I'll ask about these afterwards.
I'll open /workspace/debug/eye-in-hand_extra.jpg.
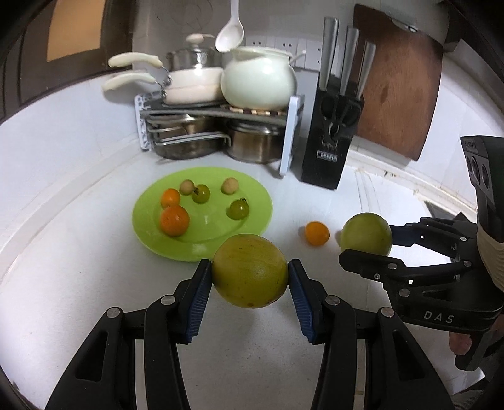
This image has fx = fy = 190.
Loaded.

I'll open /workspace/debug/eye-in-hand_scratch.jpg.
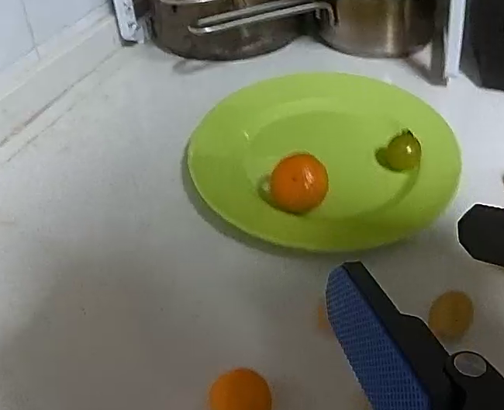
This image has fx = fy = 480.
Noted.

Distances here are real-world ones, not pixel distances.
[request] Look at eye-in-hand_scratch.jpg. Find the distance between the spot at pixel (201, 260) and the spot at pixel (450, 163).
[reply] Close to 202 mm.
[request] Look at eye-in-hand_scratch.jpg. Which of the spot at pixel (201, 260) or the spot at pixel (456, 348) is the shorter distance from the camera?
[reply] I'd say the spot at pixel (456, 348).
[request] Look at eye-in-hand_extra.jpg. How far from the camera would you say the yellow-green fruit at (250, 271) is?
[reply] Estimated at 102 mm.
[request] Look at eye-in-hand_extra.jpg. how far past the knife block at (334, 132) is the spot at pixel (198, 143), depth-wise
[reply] It's 105 mm farther away.
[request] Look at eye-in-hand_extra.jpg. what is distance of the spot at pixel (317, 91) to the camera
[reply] About 264 mm from the camera.
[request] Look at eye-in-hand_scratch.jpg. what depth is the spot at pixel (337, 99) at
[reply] It's roughly 435 mm from the lens.
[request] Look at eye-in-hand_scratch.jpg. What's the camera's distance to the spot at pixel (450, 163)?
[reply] Around 351 mm.
